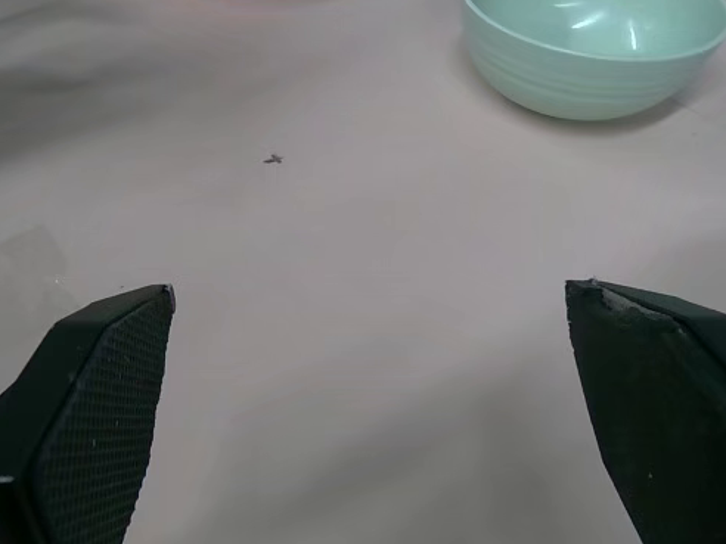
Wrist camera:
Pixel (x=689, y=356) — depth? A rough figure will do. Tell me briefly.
The camera is 3 inches from pixel (x=689, y=356).
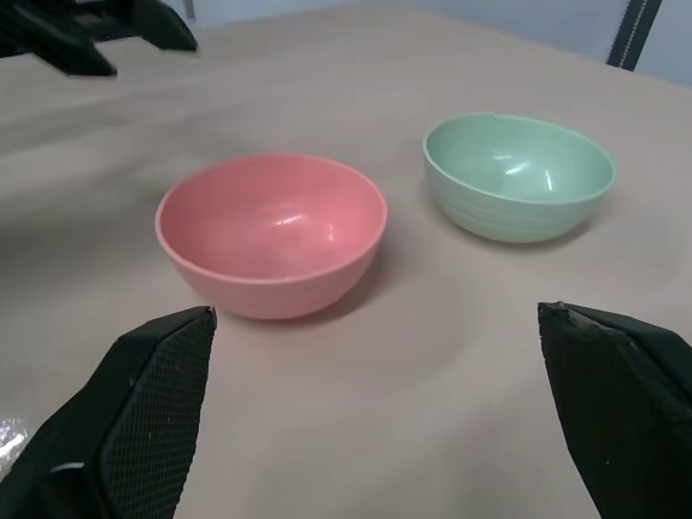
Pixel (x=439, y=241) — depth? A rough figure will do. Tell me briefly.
The camera is 13 inches from pixel (x=439, y=241).
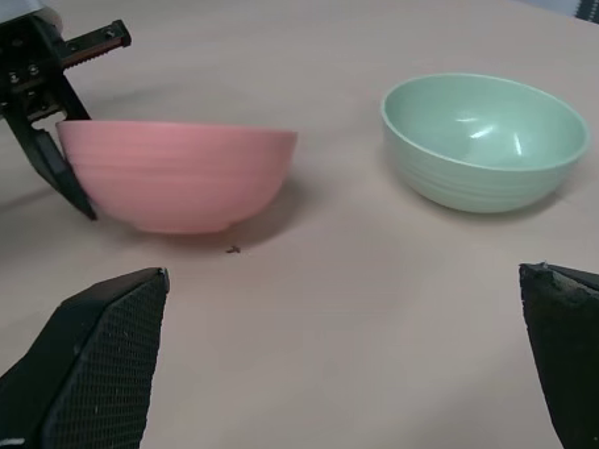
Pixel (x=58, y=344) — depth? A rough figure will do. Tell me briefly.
The camera is 3 inches from pixel (x=58, y=344).
